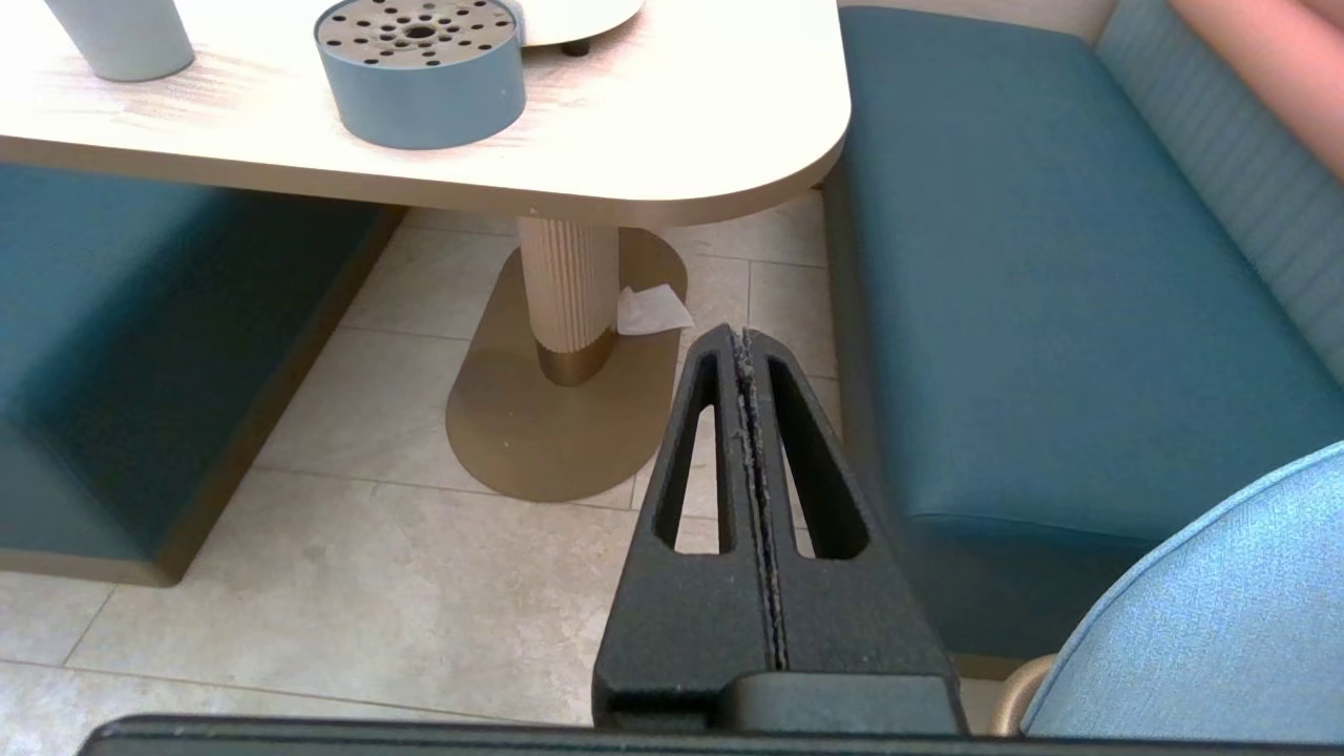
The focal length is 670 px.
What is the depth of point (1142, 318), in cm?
76.2
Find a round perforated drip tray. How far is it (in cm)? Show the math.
Pixel: (380, 33)
Endpoints: (317, 34), (515, 34)
Span in pixels = 515 - 317 = 198 px
Actual span ≈ 11.5 cm
Distance = focal length × actual span / span in pixels = 670 × 11.5 / 198 = 38.9 cm
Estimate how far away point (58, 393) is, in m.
0.69
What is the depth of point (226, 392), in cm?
95.8
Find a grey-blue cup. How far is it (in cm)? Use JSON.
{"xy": [128, 35], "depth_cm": 41.8}
